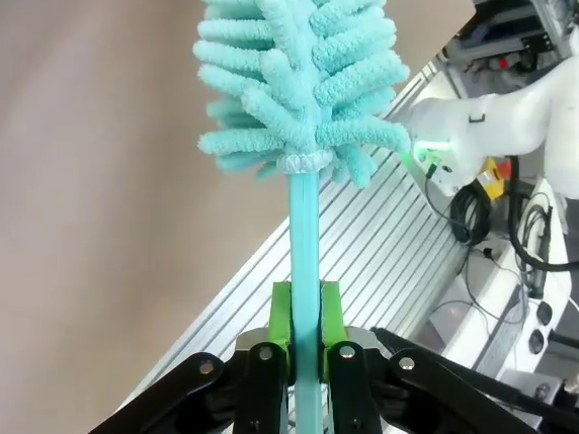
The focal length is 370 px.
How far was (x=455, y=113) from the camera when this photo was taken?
0.62m

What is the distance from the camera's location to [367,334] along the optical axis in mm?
121

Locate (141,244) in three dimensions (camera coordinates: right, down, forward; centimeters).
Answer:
(-15.7, 2.9, 36.8)

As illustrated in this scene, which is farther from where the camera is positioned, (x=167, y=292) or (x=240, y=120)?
(x=167, y=292)

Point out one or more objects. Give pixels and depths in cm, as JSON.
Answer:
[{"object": "duster", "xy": [301, 76], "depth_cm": 9.7}]

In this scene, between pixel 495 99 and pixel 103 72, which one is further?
pixel 495 99

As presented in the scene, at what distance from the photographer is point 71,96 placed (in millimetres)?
313

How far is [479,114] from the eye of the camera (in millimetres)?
570

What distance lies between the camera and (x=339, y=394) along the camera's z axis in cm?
8.9

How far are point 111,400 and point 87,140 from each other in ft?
0.97

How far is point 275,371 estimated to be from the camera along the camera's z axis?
0.323ft

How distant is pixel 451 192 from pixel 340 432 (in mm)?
768

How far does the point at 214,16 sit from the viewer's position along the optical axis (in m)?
0.10

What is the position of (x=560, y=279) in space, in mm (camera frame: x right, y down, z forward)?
(883, 209, 961)

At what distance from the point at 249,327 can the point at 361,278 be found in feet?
0.79

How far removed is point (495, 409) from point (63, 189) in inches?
15.02

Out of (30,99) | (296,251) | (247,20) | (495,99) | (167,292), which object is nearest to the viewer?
(247,20)

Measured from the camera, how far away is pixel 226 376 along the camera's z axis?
3.86 inches
